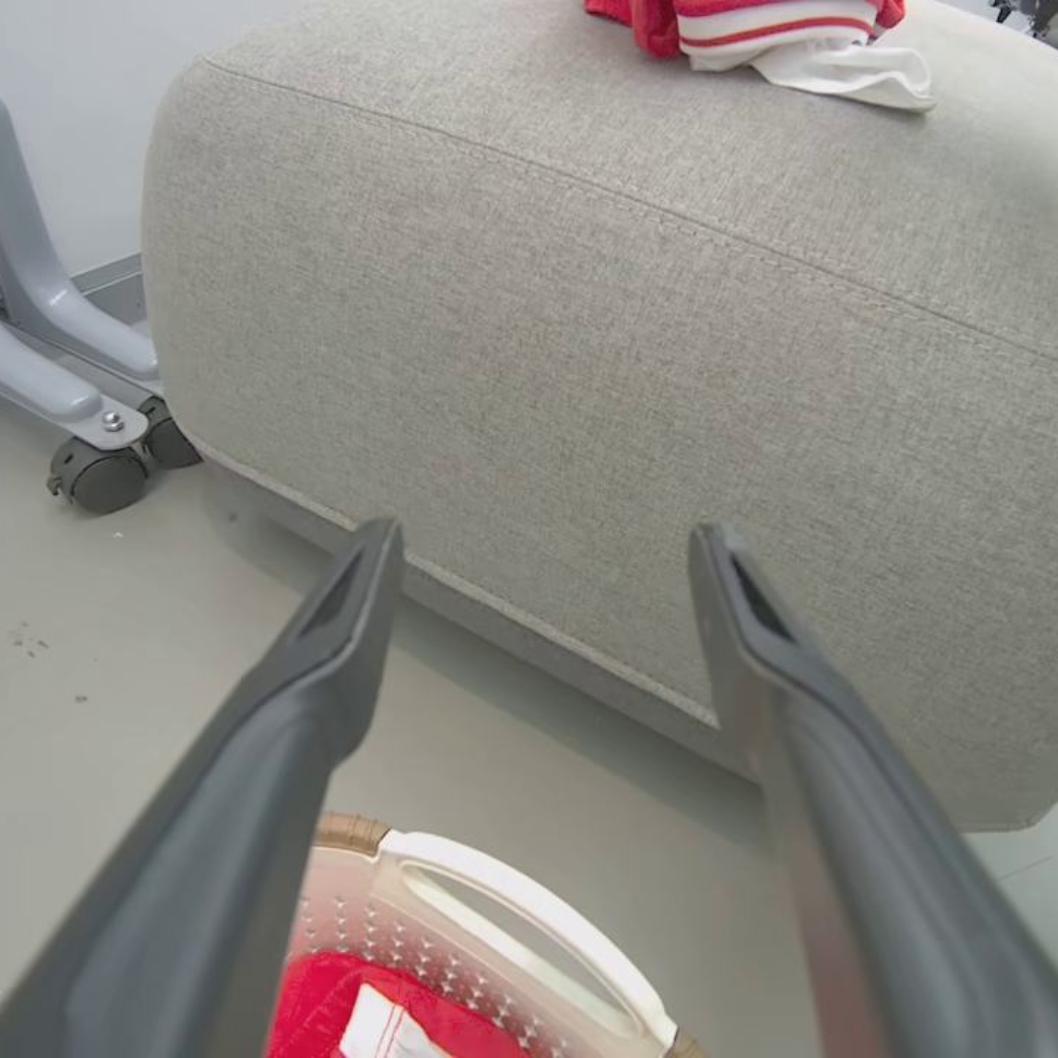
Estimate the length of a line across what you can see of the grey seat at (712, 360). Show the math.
Physical span ≈ 30.4 cm
Opposite edges: (613, 705), (790, 91)
Span in the image = √((790 - 613)² + (705 - 91)²) = 639 px
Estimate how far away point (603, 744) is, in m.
0.460
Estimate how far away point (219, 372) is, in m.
0.384
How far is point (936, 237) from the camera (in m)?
0.254
